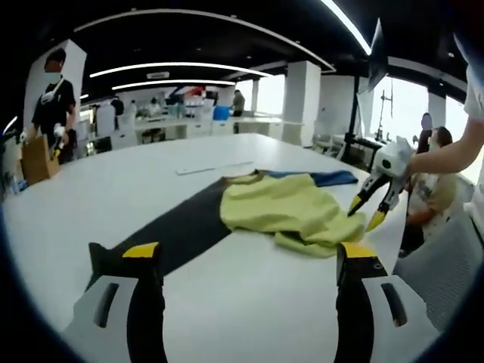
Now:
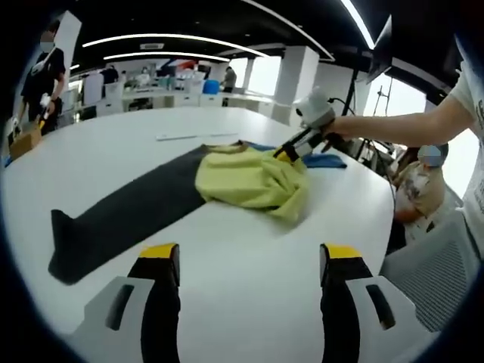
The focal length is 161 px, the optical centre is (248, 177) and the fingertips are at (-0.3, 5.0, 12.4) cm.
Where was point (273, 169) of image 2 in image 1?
[289, 194]
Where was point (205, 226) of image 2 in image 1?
[232, 253]
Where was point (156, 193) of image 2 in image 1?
[185, 227]
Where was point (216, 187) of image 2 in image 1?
[239, 217]
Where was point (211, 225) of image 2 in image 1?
[237, 252]
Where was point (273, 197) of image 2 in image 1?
[292, 222]
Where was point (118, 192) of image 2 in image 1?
[148, 226]
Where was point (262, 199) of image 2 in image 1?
[282, 224]
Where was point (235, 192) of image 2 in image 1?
[257, 220]
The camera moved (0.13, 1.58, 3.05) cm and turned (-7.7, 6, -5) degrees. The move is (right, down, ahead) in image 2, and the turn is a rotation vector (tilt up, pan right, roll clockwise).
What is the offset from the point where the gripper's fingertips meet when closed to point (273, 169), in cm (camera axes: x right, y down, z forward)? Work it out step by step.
In image 1: (289, 194)
Lens distortion: small
Corrected for the turn = (289, 194) rotated by (7.7, -6, 5) degrees = (271, 175)
Disparity in y = 175 − 169 = 6 px, too small to triangulate
Estimated depth ≈ 26.9 cm
Right of the camera = (x − centre x) × depth / focal length = (273 − 248) × 26.9 / 161 = 4.2 cm
Down from the camera = (y − centre y) × depth / focal length = (169 − 177) × 26.9 / 161 = -1.3 cm
From the fingertips = (right, down, depth) − fingertips = (4.2, -1.3, 26.9) − (-0.3, 5.0, 12.4) = (4.5, -6.3, 14.5) cm
Between the fingers? no
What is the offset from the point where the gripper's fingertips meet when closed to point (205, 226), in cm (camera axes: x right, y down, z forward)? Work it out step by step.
In image 1: (232, 253)
Lens distortion: small
Corrected for the turn = (232, 253) rotated by (7.7, -6, 5) degrees = (211, 227)
Disparity in x = 211 − 205 = 6 px, too small to triangulate
Estimated depth ≈ 20.3 cm
Right of the camera ≈ -5.8 cm
Down from the camera ≈ 6.5 cm
From the fingertips = (right, down, depth) − fingertips = (-5.8, 6.5, 20.3) − (-0.3, 5.0, 12.4) = (-5.5, 1.5, 7.9) cm
Between the fingers? no
